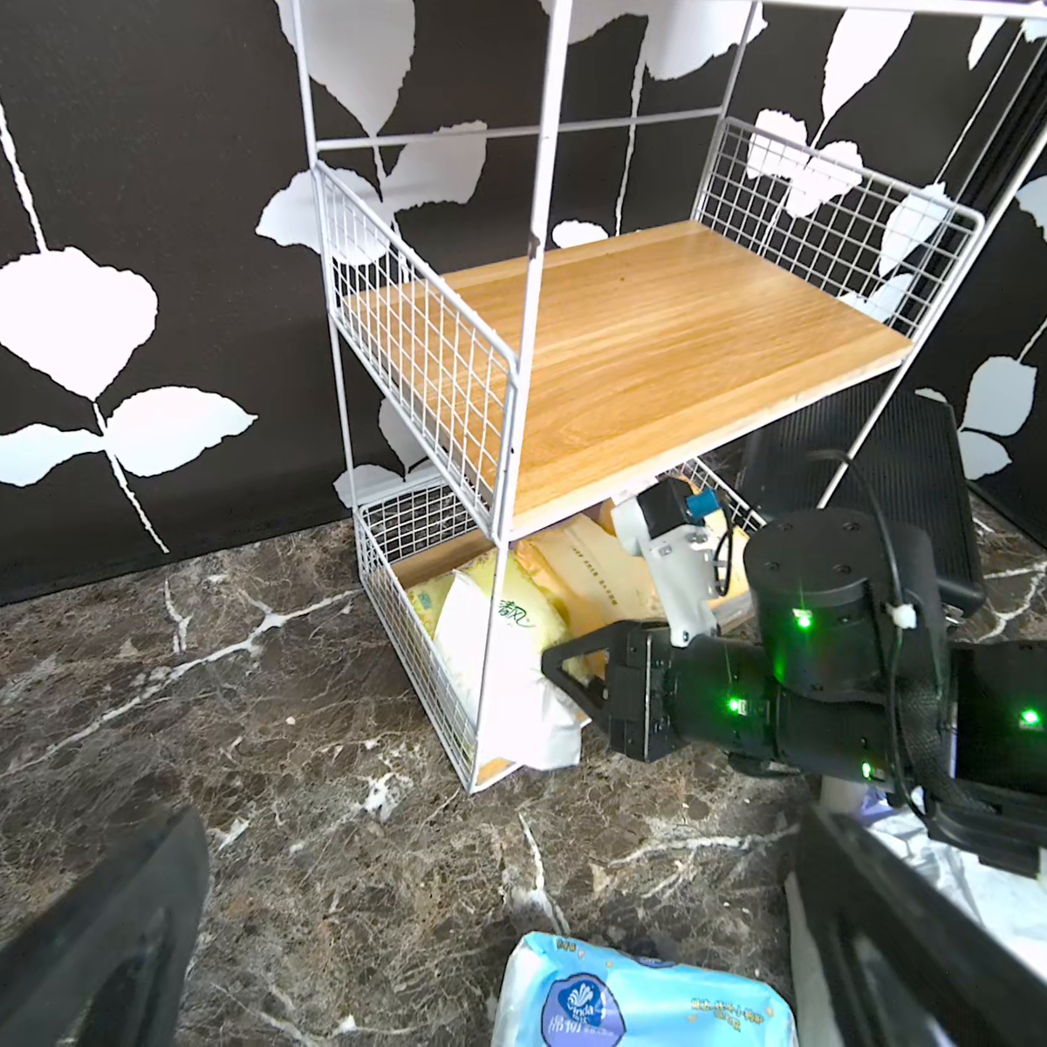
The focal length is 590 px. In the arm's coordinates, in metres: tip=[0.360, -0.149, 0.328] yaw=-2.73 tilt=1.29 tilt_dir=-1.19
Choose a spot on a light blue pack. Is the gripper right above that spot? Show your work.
Light blue pack: pixel (582, 994)
Spot straight below the gripper: below the picture
Offset right in the picture ~ 0.060 m
Offset up in the picture ~ 0.026 m
Picture right, in the arm's axes = (cos(yaw), sin(yaw)) = (cos(-2.73), sin(-2.73)) = (-0.916, -0.400)
Picture up, in the arm's axes = (-sin(yaw), cos(yaw)) = (0.400, -0.916)
Move = offset right * picture right + offset up * picture up = 0.060 * (-0.916, -0.400) + 0.026 * (0.400, -0.916) = (-0.045, -0.048) m
New position = tip + move = (0.360, -0.149) + (-0.045, -0.048) = (0.315, -0.197) m
Distance to move = sqrt((-0.045)**2 + (-0.048)**2) = 0.066 m
Lined up (within 0.02 m)? 0.066 >= 0.02, so no
